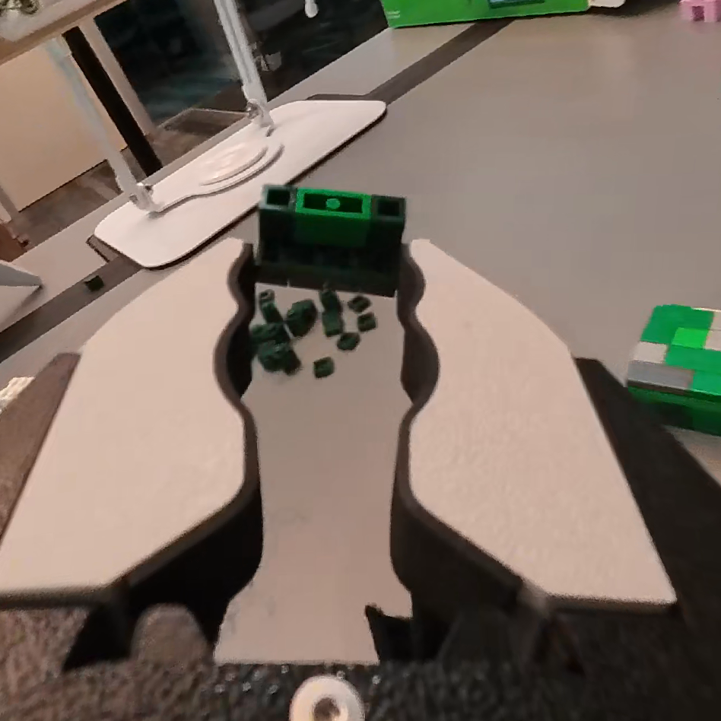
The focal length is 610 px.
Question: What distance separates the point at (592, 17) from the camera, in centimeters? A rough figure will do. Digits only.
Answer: 44

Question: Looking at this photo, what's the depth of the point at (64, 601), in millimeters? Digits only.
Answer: 63

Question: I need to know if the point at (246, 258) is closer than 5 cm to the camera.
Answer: no

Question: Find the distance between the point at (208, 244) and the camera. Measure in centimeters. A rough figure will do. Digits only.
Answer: 39

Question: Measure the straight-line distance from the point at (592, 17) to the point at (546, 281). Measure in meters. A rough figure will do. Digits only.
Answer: 0.31

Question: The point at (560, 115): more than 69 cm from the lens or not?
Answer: no

